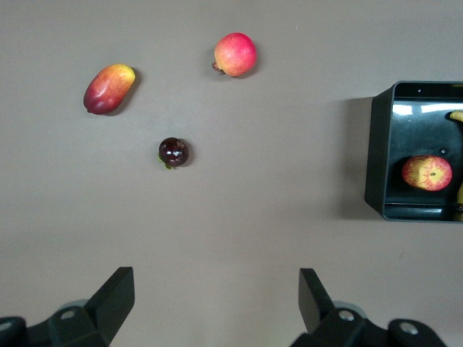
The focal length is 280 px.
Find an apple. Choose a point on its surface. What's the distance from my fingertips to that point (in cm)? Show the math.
Where the fingertips would meet: at (216, 282), depth ≈ 16.4 cm
Apple: at (427, 173), depth ≈ 51.5 cm
Ahead = object depth − fingertip depth = 51.5 − 16.4 = 35.1 cm
Right of the fingertips ≈ 36.9 cm
Down from the fingertips ≈ -6.7 cm
Distance = √(ahead² + right² + down²) = √(35.1² + 36.9² + (-6.7)²) = 51.4 cm
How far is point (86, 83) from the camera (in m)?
0.596
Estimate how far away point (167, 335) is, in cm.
66.1
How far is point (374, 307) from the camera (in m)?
0.622
